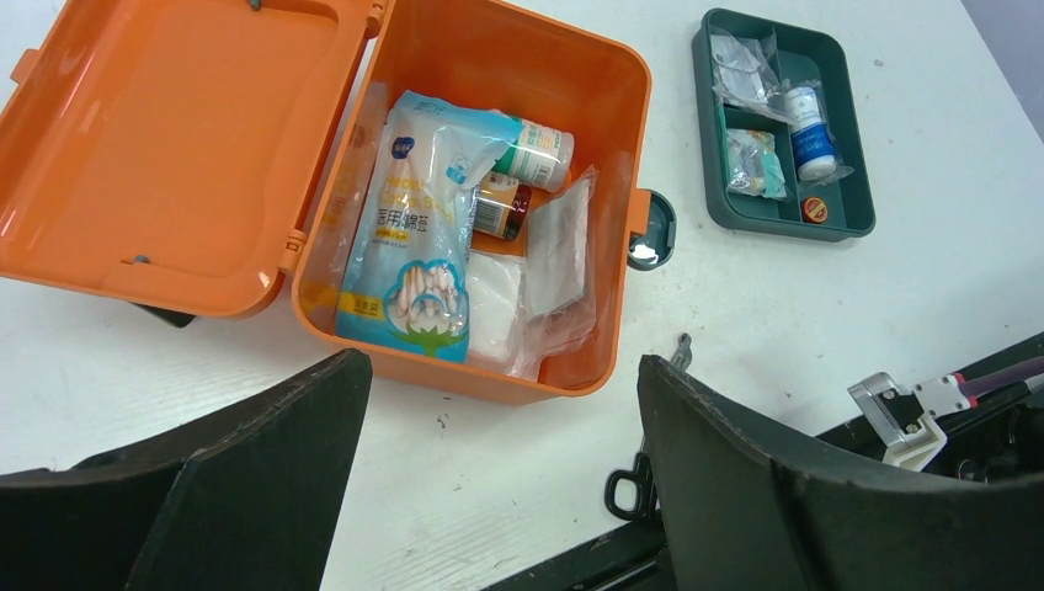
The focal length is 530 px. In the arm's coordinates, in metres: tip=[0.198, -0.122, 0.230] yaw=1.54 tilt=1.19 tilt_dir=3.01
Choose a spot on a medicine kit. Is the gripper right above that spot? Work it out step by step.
Medicine kit: at (517, 74)
Going straight down, the gripper lands at: (425, 420)
Gap right in the image ≈ 0.040 m
Gap up in the image ≈ 0.224 m
Image right, in the arm's axes = (cos(yaw), sin(yaw)) = (cos(1.54), sin(1.54)) = (0.031, 1.000)
Image up, in the arm's axes = (-sin(yaw), cos(yaw)) = (-1.000, 0.031)
Move = gap right × image right + gap up × image up = 0.040 × (0.031, 1.000) + 0.224 × (-1.000, 0.031) = (-0.223, 0.047) m
Target = tip + move = (0.198, -0.122) + (-0.223, 0.047) = (-0.025, -0.075) m
Length of the move = √((-0.223)² + 0.047²) = 0.228 m
Lined up (within 0.02 m)? 0.228 ≥ 0.02, so no
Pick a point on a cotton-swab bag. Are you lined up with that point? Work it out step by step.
Cotton-swab bag: at (411, 222)
Going straight down, the gripper lands at: (425, 420)
Gap right in the image ≈ -0.021 m
Gap up in the image ≈ 0.118 m
Image right, in the arm's axes = (cos(yaw), sin(yaw)) = (cos(1.54), sin(1.54)) = (0.031, 1.000)
Image up, in the arm's axes = (-sin(yaw), cos(yaw)) = (-1.000, 0.031)
Move = gap right × image right + gap up × image up = -0.021 × (0.031, 1.000) + 0.118 × (-1.000, 0.031) = (-0.119, -0.017) m
Target = tip + move = (0.198, -0.122) + (-0.119, -0.017) = (0.079, -0.139) m
Length of the move = √((-0.119)² + (-0.017)²) = 0.120 m
Lined up (within 0.02 m)? 0.120 ≥ 0.02, so no
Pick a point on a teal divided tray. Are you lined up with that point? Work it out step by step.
Teal divided tray: at (768, 227)
Going straight down, the gripper lands at: (425, 420)
Gap right in the image ≈ 0.271 m
Gap up in the image ≈ 0.164 m
Image right, in the arm's axes = (cos(yaw), sin(yaw)) = (cos(1.54), sin(1.54)) = (0.031, 1.000)
Image up, in the arm's axes = (-sin(yaw), cos(yaw)) = (-1.000, 0.031)
Move = gap right × image right + gap up × image up = 0.271 × (0.031, 1.000) + 0.164 × (-1.000, 0.031) = (-0.156, 0.276) m
Target = tip + move = (0.198, -0.122) + (-0.156, 0.276) = (0.042, 0.154) m
Length of the move = √((-0.156)² + 0.276²) = 0.317 m
Lined up (within 0.02 m)? 0.317 ≥ 0.02, so no
